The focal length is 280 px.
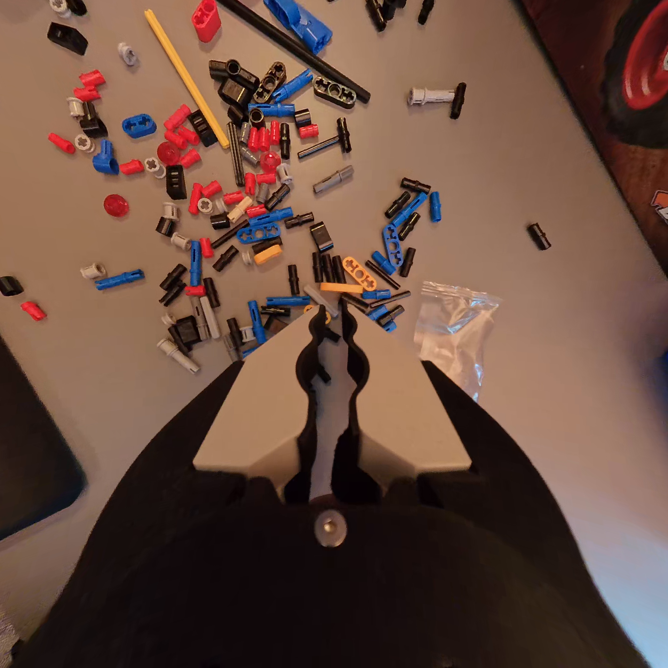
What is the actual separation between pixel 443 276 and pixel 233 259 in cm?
11.9

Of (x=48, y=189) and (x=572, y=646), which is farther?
(x=48, y=189)

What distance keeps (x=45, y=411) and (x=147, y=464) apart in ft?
0.48

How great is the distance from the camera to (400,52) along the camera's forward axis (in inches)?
5.95

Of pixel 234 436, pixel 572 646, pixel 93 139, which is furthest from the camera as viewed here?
pixel 93 139

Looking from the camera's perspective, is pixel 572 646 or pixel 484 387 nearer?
pixel 572 646

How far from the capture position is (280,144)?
0.485 feet

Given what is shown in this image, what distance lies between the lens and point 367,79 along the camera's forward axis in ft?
0.50

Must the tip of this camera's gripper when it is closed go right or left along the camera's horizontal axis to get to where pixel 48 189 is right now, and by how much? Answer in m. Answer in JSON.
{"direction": "left", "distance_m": 0.148}

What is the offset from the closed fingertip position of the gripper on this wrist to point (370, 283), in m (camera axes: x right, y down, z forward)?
(0.020, -0.014, 0.006)

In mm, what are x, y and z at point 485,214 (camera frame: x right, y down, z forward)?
(87, -69, 161)

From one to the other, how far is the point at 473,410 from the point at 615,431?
0.571ft

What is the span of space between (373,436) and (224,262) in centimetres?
12.3

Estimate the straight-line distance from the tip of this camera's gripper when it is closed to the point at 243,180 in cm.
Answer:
8.3

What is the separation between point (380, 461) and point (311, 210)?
0.13 meters

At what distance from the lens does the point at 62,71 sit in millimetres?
142

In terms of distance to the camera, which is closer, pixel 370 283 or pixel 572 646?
pixel 572 646

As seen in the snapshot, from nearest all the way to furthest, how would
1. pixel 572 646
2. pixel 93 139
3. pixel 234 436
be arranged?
pixel 572 646
pixel 234 436
pixel 93 139

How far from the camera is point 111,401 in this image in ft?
0.51

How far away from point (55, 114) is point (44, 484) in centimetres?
18.9

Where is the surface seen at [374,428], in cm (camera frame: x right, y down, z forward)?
(1.0, 2.4, 7.2)

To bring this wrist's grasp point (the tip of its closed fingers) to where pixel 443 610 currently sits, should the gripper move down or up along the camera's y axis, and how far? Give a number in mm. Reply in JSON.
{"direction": "down", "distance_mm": 55}

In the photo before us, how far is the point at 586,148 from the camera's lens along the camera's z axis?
16.1 centimetres

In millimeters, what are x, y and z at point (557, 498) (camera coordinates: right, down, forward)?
(141, 103, 177)

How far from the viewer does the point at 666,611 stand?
7.36 inches

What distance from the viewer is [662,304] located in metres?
0.17

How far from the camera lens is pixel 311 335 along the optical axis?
0.11 meters
